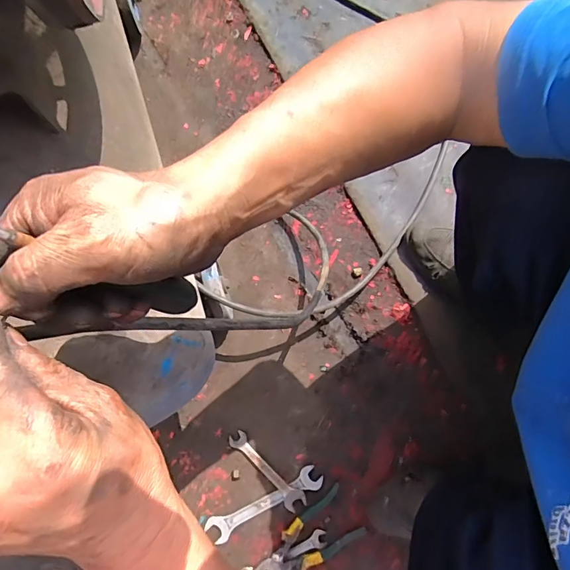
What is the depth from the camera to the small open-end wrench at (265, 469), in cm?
66.4
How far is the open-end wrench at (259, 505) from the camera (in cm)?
65.1
